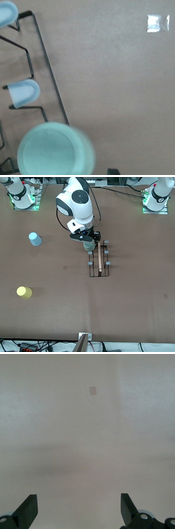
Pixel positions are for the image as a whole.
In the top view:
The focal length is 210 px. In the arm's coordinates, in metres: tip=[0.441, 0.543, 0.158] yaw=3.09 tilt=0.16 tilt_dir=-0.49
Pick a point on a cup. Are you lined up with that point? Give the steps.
Cup: at (55, 156)
Spot straight below the gripper: (57, 151)
Error right in the image ≈ -0.002 m
Error up in the image ≈ -0.005 m
Image right, in the arm's axes = (cos(yaw), sin(yaw)) = (cos(3.09), sin(3.09)) = (-0.999, 0.052)
Image up, in the arm's axes = (-sin(yaw), cos(yaw)) = (-0.052, -0.999)
Move = error right · image right + error up · image up = -0.002 · (-0.999, 0.052) + (-0.005) · (-0.052, -0.999) = (0.002, 0.005) m
Goal = tip + move = (0.441, 0.543) + (0.002, 0.005) = (0.443, 0.548) m
Distance to move = √(0.002² + 0.005²) = 0.005 m
Lined up (within 0.02 m)? 0.005 < 0.02, so yes
